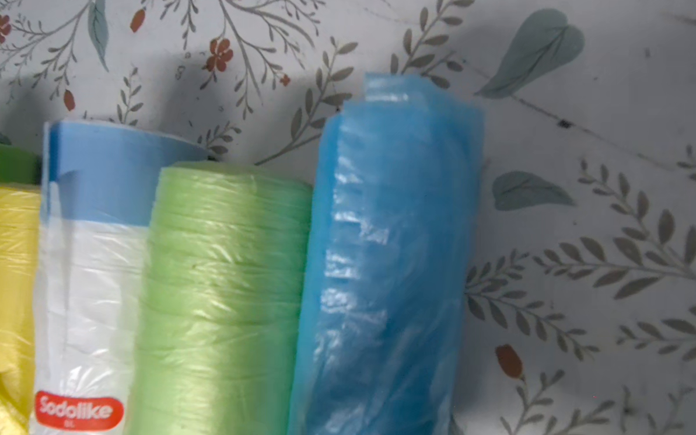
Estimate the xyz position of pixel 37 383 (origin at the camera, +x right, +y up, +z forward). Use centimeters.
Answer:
(-9.5, -4.9, 13.0)

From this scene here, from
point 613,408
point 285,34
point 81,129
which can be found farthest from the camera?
point 285,34

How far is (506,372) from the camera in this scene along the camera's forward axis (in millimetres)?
112

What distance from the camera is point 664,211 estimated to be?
0.098 m

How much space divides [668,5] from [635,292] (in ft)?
0.242

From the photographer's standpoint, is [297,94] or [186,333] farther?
[297,94]

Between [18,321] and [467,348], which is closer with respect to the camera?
[467,348]

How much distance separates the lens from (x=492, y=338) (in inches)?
4.49

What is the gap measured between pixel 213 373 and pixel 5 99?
199 millimetres

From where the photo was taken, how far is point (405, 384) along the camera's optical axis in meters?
0.084

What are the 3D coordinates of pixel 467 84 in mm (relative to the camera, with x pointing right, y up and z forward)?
(38, 39, 123)

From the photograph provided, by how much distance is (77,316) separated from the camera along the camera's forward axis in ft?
0.409

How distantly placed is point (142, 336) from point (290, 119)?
3.19 inches

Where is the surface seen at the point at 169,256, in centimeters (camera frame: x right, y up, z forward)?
(-4.6, -1.0, 10.8)

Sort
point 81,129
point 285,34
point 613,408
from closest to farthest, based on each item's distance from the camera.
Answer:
point 613,408 < point 81,129 < point 285,34

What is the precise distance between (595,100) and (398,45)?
6.3 centimetres

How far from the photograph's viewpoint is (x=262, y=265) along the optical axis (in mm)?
101

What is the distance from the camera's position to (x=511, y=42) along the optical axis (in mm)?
118

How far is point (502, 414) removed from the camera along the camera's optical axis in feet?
0.364

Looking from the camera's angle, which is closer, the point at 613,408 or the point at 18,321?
the point at 613,408

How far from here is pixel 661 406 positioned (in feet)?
0.311

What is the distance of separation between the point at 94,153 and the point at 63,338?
53 mm

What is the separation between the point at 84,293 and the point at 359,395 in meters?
0.089
